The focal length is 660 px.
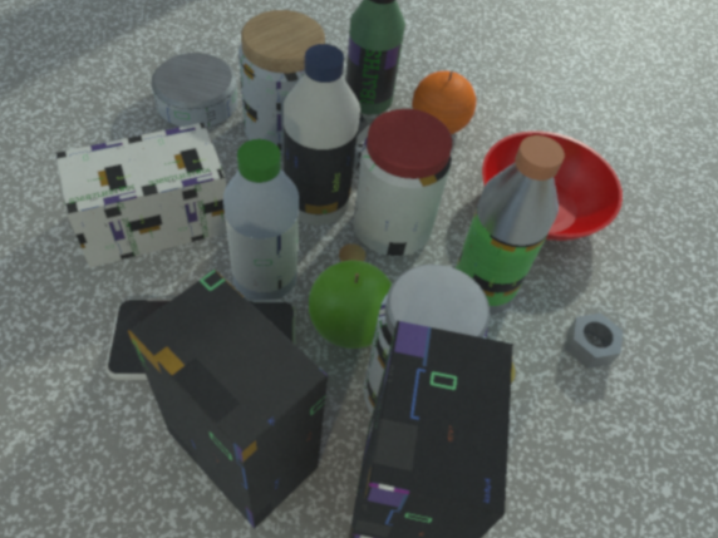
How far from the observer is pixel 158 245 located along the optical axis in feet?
1.898

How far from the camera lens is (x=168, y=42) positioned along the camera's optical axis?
29.45 inches

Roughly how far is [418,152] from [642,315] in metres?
0.253

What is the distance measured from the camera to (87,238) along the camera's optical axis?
1.766 ft

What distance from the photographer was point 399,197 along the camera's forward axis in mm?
532

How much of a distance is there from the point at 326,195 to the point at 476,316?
219 millimetres

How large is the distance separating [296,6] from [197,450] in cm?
57.4

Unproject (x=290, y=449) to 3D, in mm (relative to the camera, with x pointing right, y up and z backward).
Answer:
(-41, -108, -399)

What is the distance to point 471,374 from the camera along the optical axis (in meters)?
0.352

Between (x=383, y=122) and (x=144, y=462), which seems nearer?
(x=144, y=462)

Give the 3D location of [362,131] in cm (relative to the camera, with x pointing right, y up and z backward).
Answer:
(0.3, 13.9, -66.8)

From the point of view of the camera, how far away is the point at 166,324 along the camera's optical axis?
0.369 metres

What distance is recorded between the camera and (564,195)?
65.9cm

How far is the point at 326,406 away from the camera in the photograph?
51.6 centimetres

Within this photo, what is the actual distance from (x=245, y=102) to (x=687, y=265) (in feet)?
1.450

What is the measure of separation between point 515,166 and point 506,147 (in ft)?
0.635

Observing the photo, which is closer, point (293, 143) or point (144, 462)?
point (144, 462)

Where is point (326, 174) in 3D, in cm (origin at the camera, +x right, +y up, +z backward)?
(-2.7, 8.0, -56.2)

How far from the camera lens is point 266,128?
63.0 centimetres

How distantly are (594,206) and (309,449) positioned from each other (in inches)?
14.74
